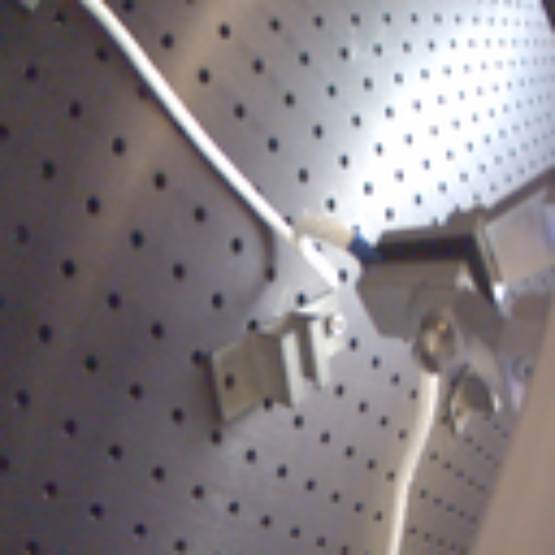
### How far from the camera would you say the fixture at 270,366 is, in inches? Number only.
9

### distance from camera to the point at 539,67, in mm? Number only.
481

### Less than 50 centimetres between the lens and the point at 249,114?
yes

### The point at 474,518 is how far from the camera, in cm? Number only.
40

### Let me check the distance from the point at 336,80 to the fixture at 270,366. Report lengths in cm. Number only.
14

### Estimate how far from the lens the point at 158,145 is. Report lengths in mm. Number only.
211

